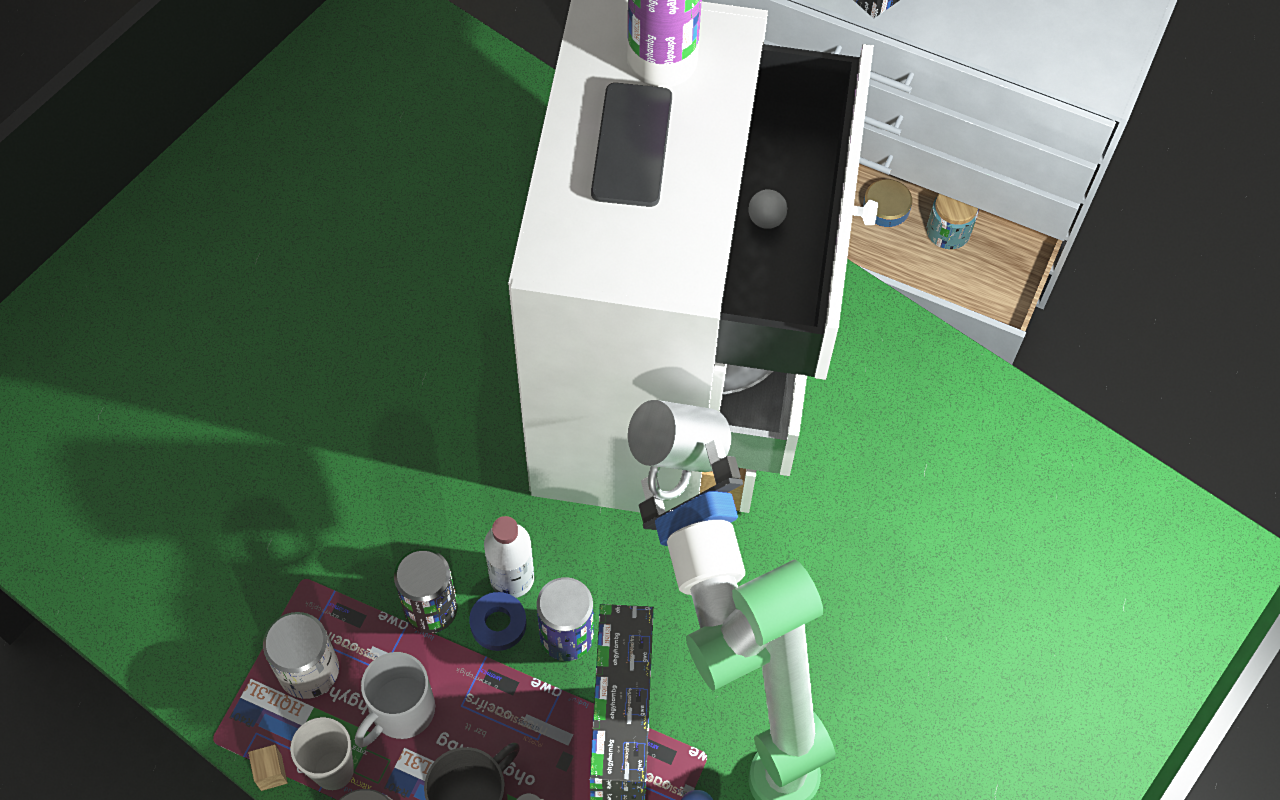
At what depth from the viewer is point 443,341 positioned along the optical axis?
2.365 metres

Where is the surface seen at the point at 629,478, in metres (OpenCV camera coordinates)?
(-0.013, 0.096, 2.170)

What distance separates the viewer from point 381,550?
2233 millimetres

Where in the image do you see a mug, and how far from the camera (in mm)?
[395,698], 2142 mm

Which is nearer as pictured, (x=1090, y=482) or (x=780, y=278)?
(x=780, y=278)

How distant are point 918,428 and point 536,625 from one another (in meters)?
0.561

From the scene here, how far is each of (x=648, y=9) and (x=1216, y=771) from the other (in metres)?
1.746

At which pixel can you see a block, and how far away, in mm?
(267, 767), 2060 mm

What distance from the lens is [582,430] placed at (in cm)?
206.8

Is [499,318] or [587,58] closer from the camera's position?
[587,58]

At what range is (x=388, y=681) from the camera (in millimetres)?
2148

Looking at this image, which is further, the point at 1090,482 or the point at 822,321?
the point at 1090,482

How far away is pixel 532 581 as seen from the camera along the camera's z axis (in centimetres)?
220.9

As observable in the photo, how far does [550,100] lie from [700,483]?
1.747 ft

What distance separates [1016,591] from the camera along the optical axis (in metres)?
2.221

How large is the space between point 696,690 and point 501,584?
0.270 meters

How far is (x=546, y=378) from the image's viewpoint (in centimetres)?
196.1

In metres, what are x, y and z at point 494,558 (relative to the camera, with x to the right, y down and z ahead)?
(-0.172, 0.188, 2.104)

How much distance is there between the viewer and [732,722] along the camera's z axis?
2.142 m
